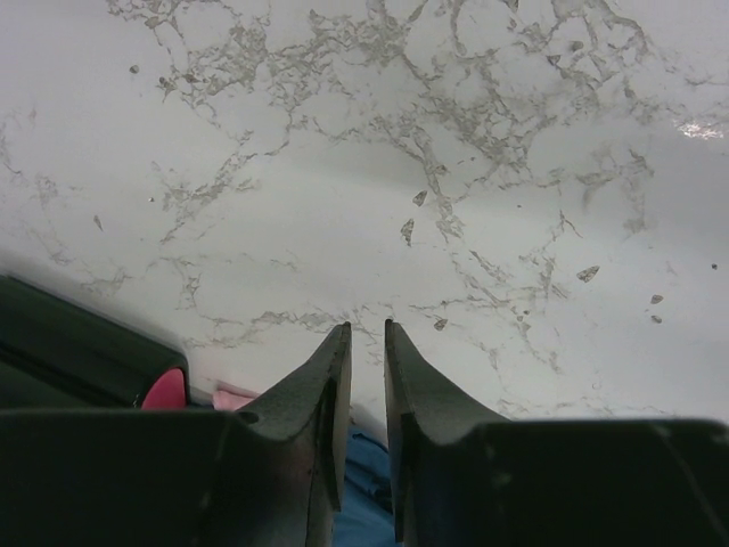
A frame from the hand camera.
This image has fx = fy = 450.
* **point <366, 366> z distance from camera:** 304 mm.
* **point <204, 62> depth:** 224 mm.
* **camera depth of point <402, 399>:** 85 mm.
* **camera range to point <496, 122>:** 194 mm.
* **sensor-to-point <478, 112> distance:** 194 mm.
